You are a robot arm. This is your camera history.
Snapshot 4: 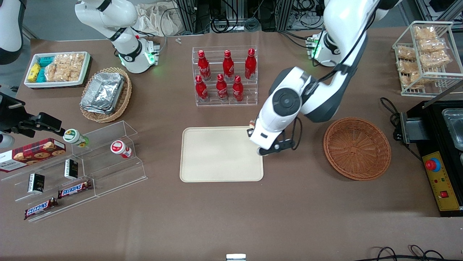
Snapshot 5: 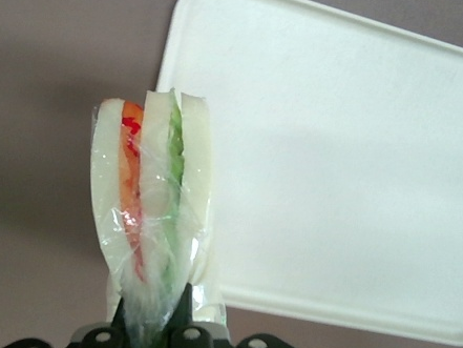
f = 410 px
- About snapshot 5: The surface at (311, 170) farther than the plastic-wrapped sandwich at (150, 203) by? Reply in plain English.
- Approximately 22.8 centimetres.
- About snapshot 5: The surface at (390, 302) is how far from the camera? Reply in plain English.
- 42.5 centimetres, roughly.
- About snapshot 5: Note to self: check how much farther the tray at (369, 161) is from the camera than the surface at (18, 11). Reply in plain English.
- Something like 8.0 centimetres.
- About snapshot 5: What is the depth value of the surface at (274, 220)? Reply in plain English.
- Around 38.1 centimetres.
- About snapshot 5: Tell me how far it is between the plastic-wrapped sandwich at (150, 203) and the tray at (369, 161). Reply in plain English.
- 27.9 centimetres or so.
